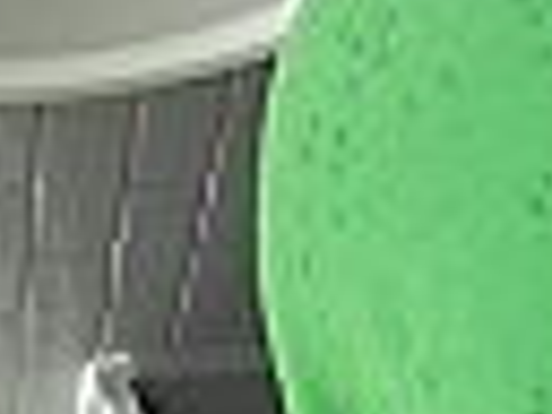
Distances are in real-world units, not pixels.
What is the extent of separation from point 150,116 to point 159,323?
27.9 centimetres

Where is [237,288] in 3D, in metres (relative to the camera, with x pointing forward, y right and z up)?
(0.907, -0.042, -0.097)

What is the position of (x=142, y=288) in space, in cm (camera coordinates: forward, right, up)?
(85.8, -14.0, -9.0)

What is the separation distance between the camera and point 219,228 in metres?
0.840

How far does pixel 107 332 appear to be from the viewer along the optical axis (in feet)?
2.886

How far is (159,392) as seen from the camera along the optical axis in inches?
36.19

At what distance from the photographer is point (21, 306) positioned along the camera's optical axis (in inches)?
31.98

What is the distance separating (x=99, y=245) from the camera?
0.799 metres

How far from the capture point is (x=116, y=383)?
2.888ft

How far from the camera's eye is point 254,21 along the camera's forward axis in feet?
1.131

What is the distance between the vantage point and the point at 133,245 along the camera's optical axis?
815 millimetres

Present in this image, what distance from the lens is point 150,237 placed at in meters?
0.817

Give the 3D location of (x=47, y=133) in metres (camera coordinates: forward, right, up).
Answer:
(0.703, -0.192, 0.062)
